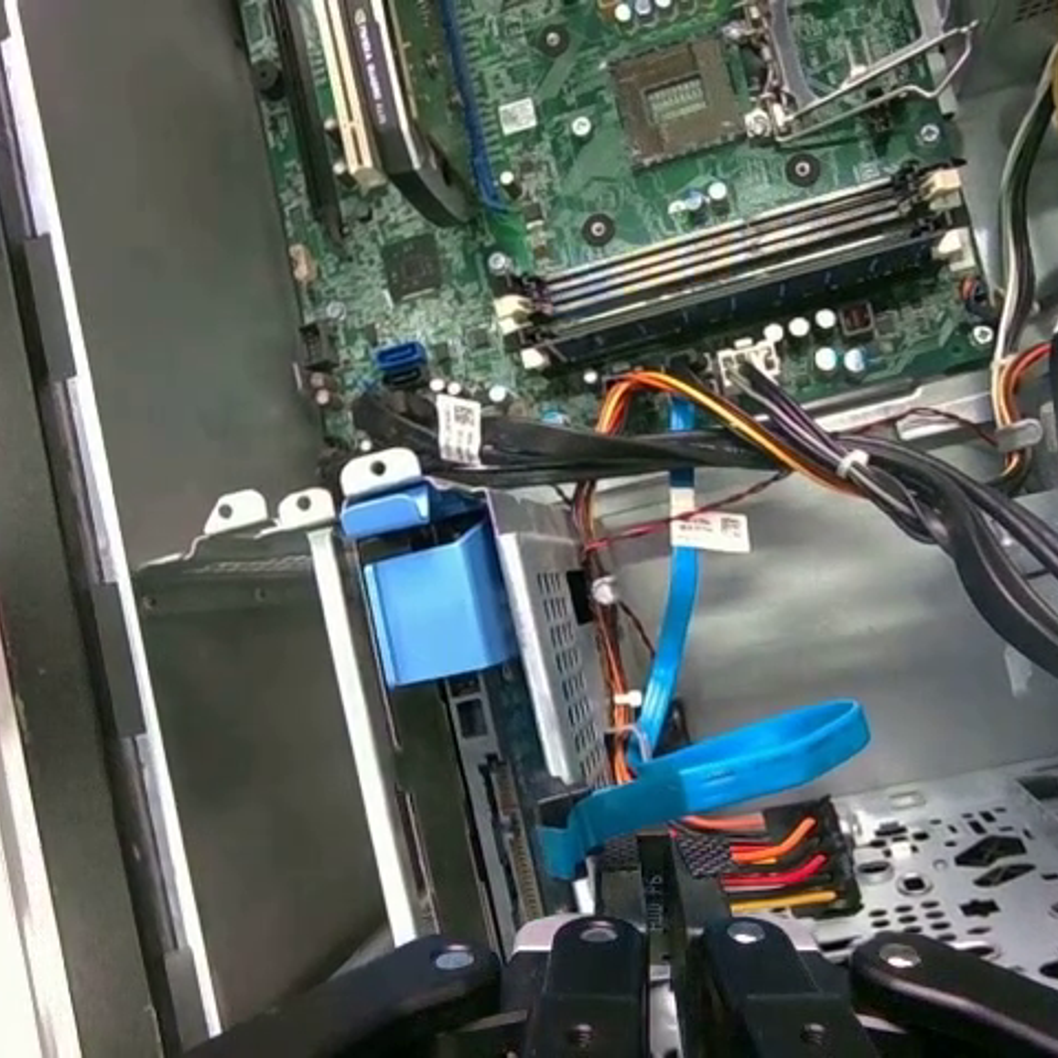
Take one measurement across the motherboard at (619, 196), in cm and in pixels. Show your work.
Physical span ≈ 24.5 cm
Opposite edges: (285, 225), (953, 169)
Span in pixels = √((953 − 285)² + (225 − 169)²) = 670 px
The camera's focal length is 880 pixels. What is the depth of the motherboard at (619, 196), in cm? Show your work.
Depth = focal length × physical span / span in pixels = 880 × 24.5 / 670 = 32.2 cm
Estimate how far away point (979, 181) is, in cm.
30.4
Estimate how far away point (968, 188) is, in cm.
30.4
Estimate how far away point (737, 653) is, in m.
0.325
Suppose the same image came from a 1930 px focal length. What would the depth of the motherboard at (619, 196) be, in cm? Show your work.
Depth = focal length × physical span / span in pixels = 1930 × 24.5 / 670 = 70.6 cm
